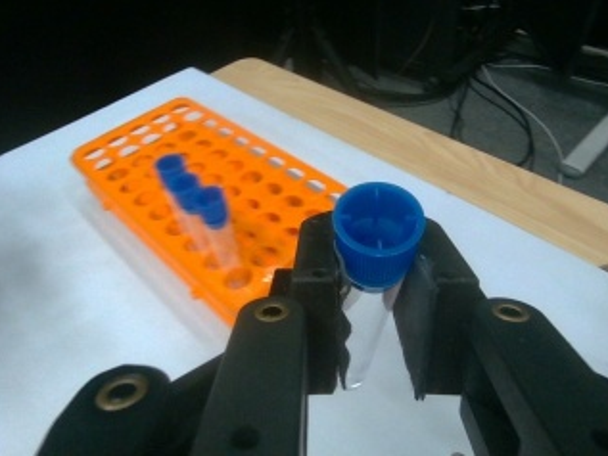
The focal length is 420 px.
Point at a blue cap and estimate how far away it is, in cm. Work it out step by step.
Pixel: (378, 217)
Edge pixels: (357, 285), (390, 185)
Size in the image = sqrt((390 - 357)^2 + (285 - 185)^2) = 105 px
Actual size: about 2.2 cm
Distance from the camera = focal length * actual size / size in the image = 420 * 2.2 / 105 = 8.8 cm
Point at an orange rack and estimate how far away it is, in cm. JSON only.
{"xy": [279, 190], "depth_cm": 31.8}
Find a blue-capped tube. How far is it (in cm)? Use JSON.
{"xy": [211, 202], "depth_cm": 21.4}
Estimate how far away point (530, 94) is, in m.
1.624
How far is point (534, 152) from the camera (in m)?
1.393
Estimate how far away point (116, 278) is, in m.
0.324
